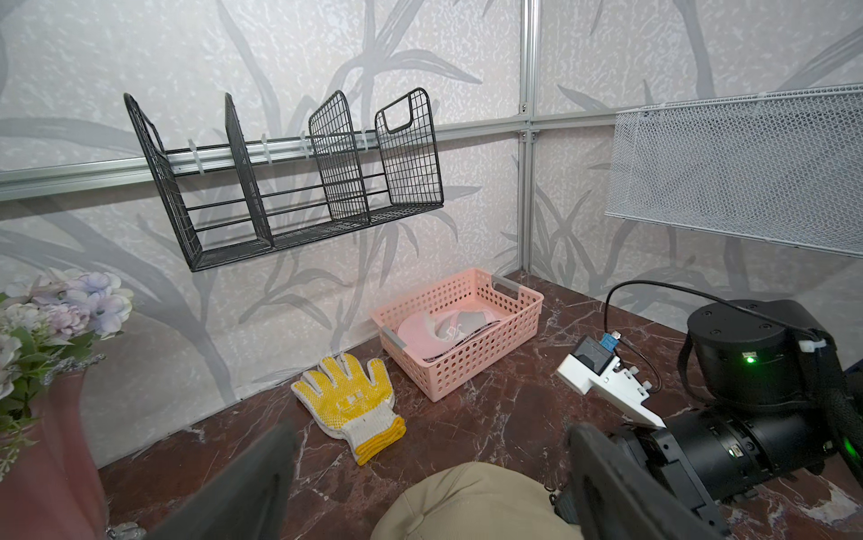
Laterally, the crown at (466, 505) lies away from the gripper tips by 0.03 meters to the right.
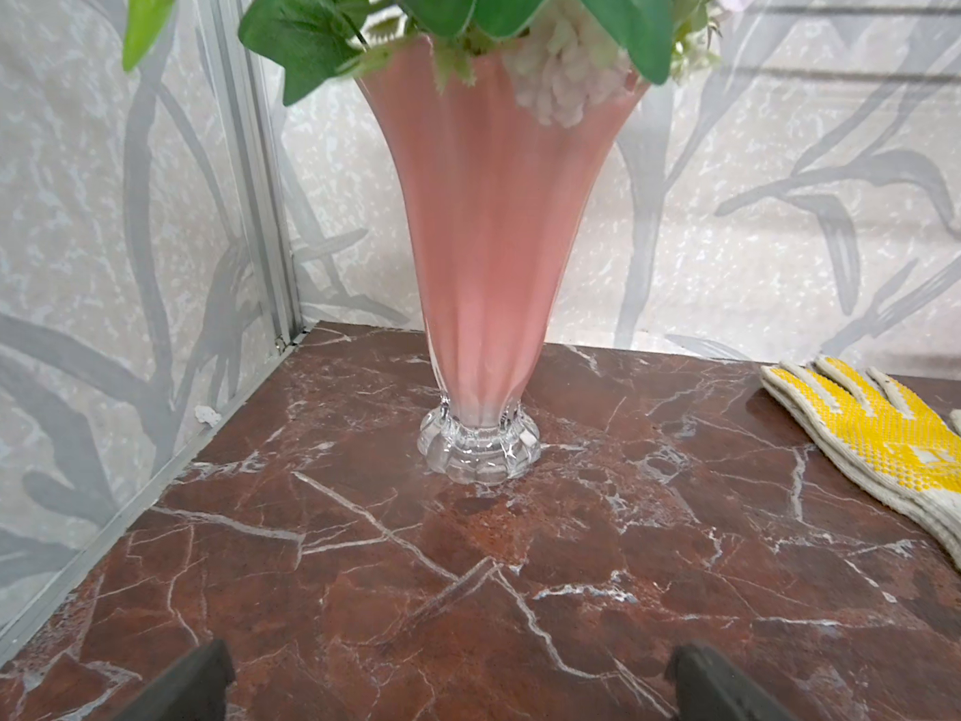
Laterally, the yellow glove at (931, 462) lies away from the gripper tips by 0.34 meters to the right.
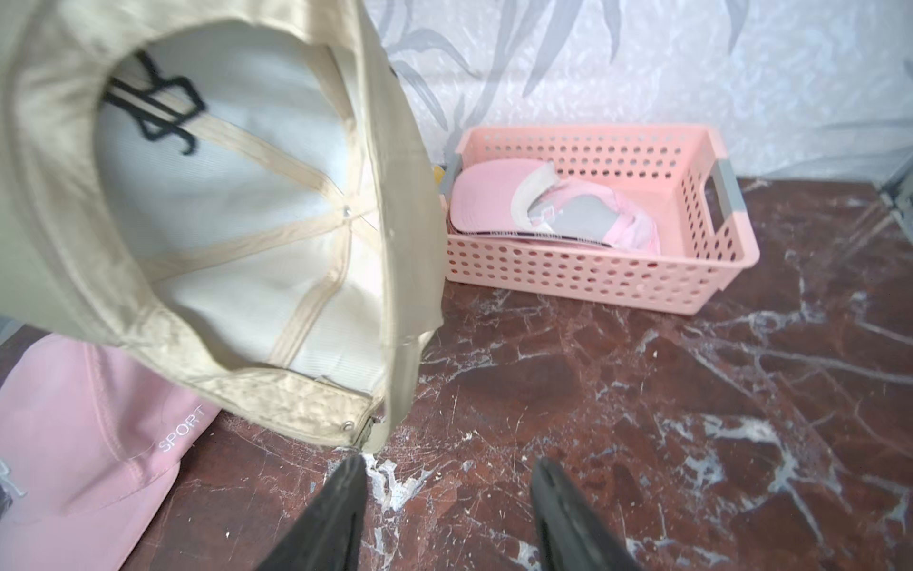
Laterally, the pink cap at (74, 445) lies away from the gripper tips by 0.30 meters to the left.
